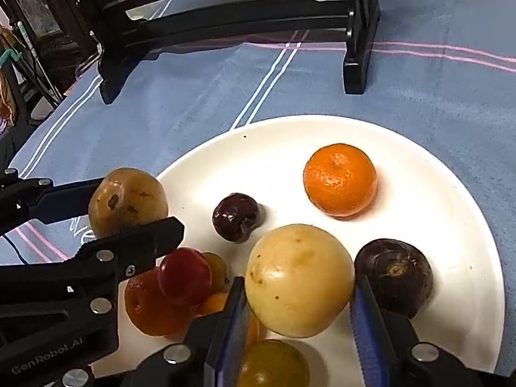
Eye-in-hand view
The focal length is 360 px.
If the orange located at (340, 175) were dragged vertically to the bottom of the photo, would the bottom-left quarter contain it?
No

Leaving out the nearer of the orange located at (340, 175) and the pale yellow round fruit located at (299, 269) to the camera, is the orange located at (340, 175) the one left?
Yes

